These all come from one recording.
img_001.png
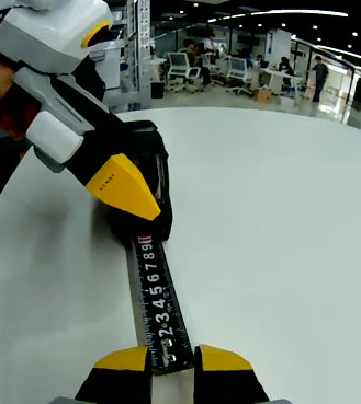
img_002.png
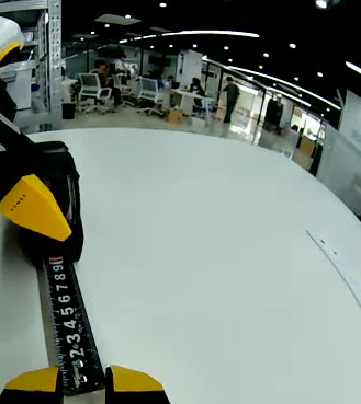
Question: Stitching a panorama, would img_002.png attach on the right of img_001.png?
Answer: yes

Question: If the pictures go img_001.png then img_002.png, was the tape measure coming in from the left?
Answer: no

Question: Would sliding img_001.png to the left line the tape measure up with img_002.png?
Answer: yes

